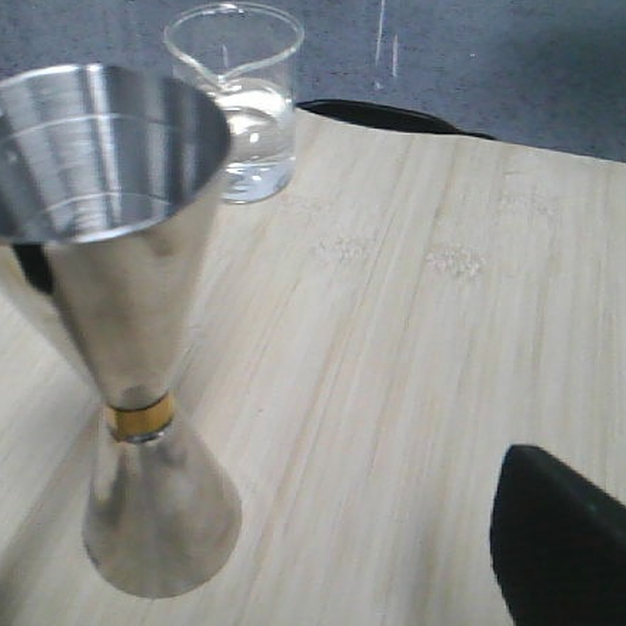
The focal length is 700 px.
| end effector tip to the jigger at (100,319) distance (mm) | 37 |
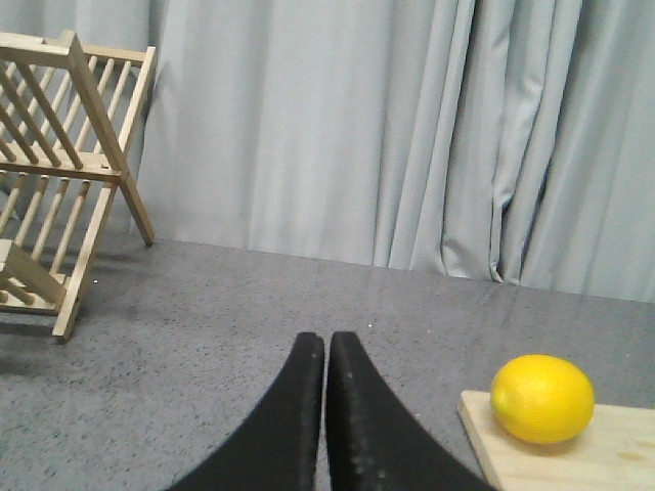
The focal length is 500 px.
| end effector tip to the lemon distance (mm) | 322 |
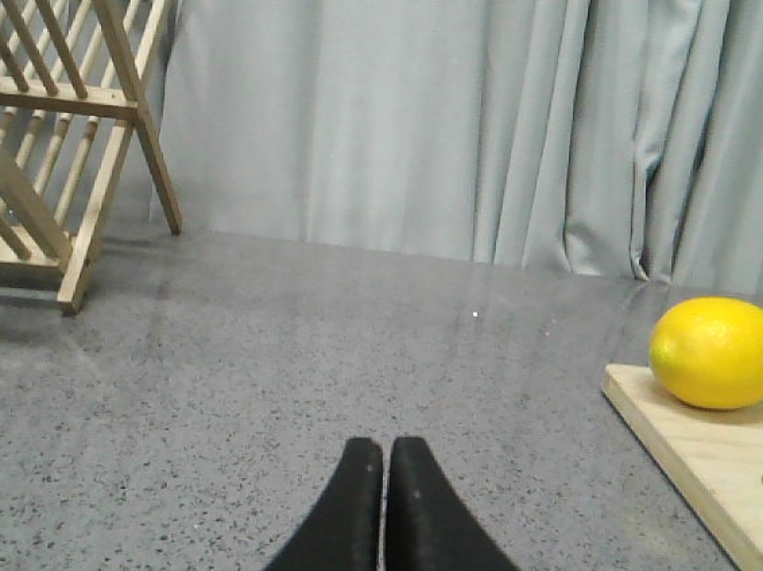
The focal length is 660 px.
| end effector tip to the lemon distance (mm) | 310 |
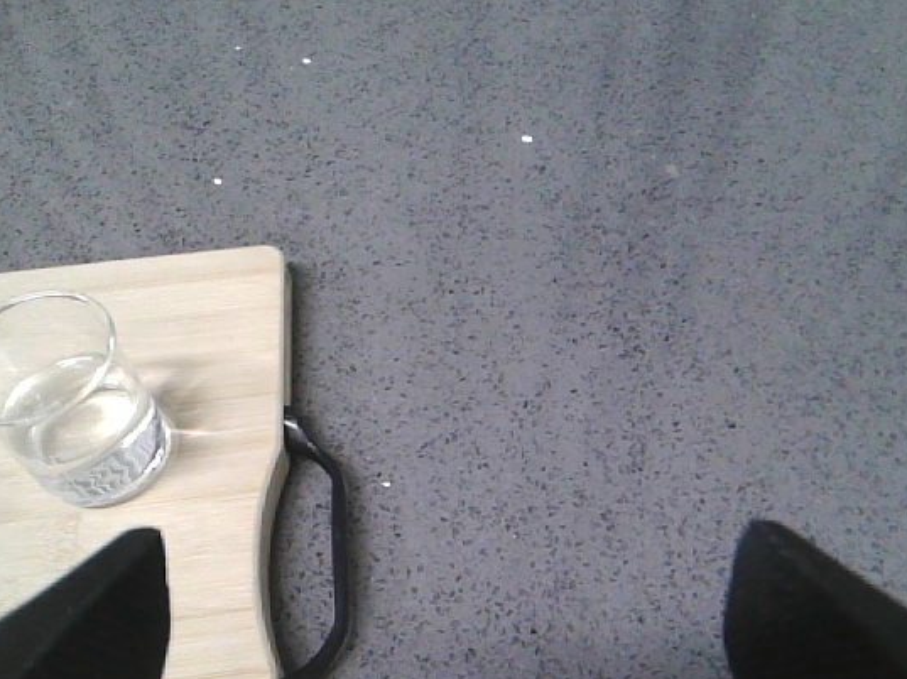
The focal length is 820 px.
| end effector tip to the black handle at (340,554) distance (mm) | 170 |
